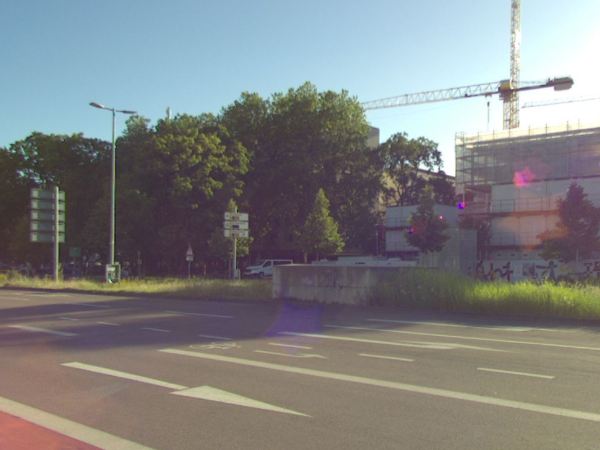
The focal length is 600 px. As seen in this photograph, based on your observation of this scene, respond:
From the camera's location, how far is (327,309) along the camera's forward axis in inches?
663

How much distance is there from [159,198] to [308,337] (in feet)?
181

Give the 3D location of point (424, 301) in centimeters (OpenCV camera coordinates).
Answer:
(319, 191, 1517)

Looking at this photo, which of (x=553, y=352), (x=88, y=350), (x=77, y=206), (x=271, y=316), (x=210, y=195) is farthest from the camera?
(x=77, y=206)

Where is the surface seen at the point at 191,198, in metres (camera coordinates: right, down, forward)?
(-11.93, -2.79, 68.46)

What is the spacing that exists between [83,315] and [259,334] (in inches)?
291

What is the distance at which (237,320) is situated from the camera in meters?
14.8

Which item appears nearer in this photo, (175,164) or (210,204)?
(175,164)

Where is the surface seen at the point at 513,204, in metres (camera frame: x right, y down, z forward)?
(18.79, -1.76, 51.70)

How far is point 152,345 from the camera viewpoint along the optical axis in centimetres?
1076

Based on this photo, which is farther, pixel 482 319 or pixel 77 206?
pixel 77 206

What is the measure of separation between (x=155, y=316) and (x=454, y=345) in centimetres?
924

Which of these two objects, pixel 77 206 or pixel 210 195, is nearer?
pixel 210 195

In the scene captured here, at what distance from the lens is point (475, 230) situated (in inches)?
1984

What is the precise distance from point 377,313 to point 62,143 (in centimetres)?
7055

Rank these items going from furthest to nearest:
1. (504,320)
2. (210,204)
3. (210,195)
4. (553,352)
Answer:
(210,204)
(210,195)
(504,320)
(553,352)

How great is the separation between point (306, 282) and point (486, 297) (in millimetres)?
5891

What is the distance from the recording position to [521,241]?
2009 inches

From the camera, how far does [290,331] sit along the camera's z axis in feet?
40.2

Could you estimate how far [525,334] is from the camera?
34.8ft

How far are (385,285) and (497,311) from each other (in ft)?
11.2

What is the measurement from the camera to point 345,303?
16.8 meters

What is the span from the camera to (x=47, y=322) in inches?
611
